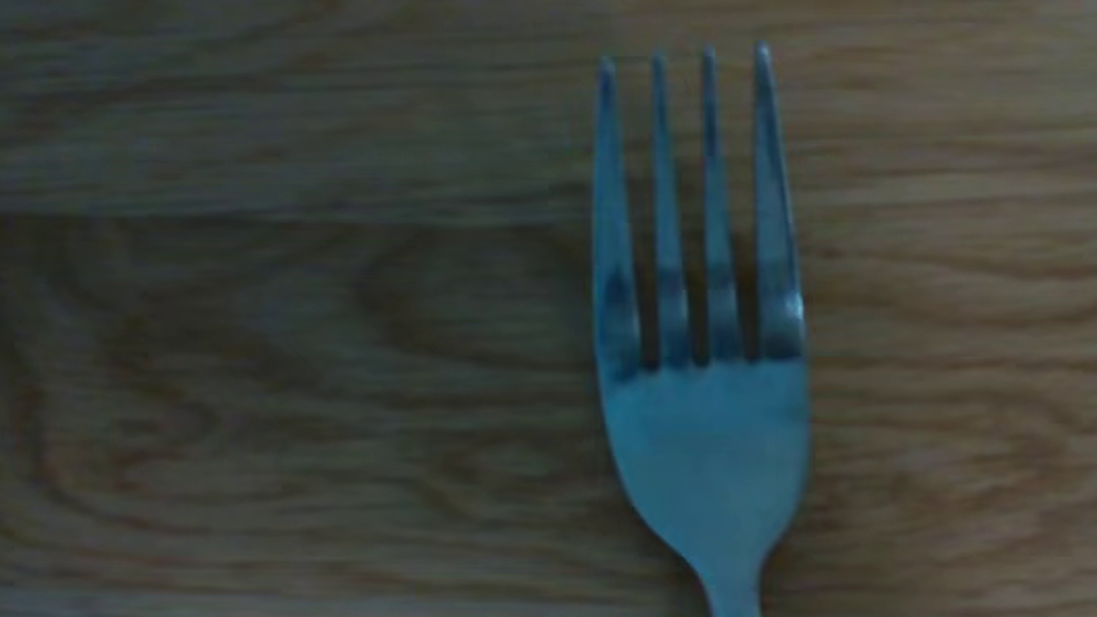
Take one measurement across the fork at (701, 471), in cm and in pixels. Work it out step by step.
Actual span: about 2.4 cm
Edge pixels: (620, 476), (807, 466)
Span in pixels = sqrt((807 - 620)^2 + (476 - 466)^2) = 187 px
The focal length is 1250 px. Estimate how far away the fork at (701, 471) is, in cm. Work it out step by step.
Depth = focal length * actual span / span in pixels = 1250 * 2.4 / 187 = 16.0 cm
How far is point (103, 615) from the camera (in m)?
0.168
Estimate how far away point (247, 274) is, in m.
0.174
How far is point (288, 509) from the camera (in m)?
0.169
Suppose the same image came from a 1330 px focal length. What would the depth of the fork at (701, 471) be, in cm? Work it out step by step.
Depth = focal length * actual span / span in pixels = 1330 * 2.4 / 187 = 17.1 cm
